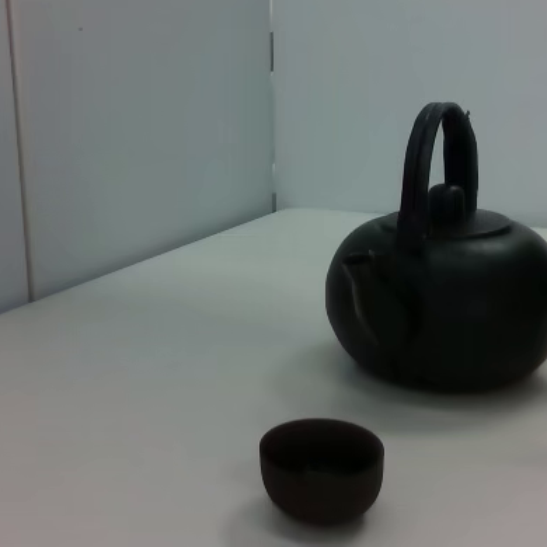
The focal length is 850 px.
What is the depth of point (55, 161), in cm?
69.1
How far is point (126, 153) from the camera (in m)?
0.766
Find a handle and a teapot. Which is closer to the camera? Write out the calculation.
Handle: at (462, 167), depth ~ 51.3 cm
Teapot: at (449, 295), depth ~ 44.5 cm
Depths: 44.5 < 51.3
Closer: teapot
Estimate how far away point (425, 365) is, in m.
0.454
